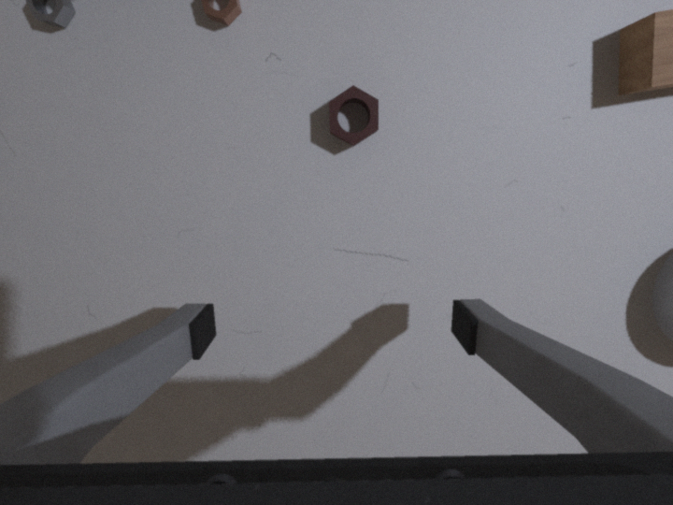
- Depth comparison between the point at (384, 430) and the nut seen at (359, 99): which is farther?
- The point at (384, 430) lies farther out.
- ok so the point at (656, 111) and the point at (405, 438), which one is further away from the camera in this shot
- The point at (405, 438) is further.
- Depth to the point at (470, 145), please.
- I'd estimate 153 mm.
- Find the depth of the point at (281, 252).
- 164 mm.
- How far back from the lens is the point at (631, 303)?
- I'd say 169 mm.
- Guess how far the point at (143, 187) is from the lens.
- 158 mm.
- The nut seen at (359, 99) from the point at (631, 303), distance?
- About 157 mm, straight-line.
